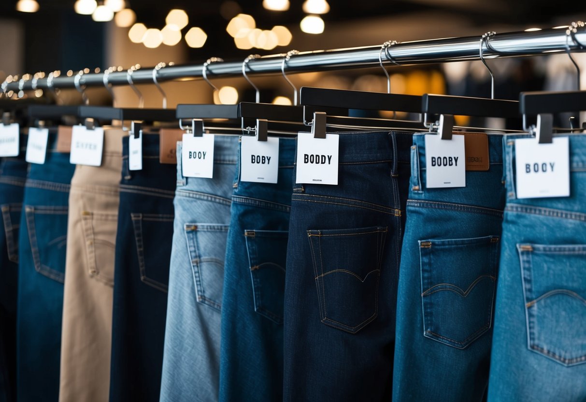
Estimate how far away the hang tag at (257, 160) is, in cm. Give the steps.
Endpoints: (255, 136), (255, 182)
Real size: about 9.7 cm
Apparent size = 182 - 136 = 46 px
Focal length: about 590 px
Depth = focal length * real size / apparent size = 590 * 9.7 / 46 = 124.4 cm
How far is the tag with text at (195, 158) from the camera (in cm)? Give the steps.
Endpoints: (204, 134), (204, 178)
Real size: about 10.0 cm
Apparent size = 178 - 134 = 44 px
Depth = focal length * real size / apparent size = 590 * 10.0 / 44 = 134.1 cm
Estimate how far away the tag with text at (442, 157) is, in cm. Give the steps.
Endpoints: (439, 134), (439, 188)
Real size: about 9.4 cm
Apparent size = 188 - 134 = 54 px
Depth = focal length * real size / apparent size = 590 * 9.4 / 54 = 102.7 cm
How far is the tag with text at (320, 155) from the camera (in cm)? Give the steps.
Endpoints: (312, 133), (312, 184)
Real size: about 9.6 cm
Apparent size = 184 - 133 = 51 px
Depth = focal length * real size / apparent size = 590 * 9.6 / 51 = 111.1 cm
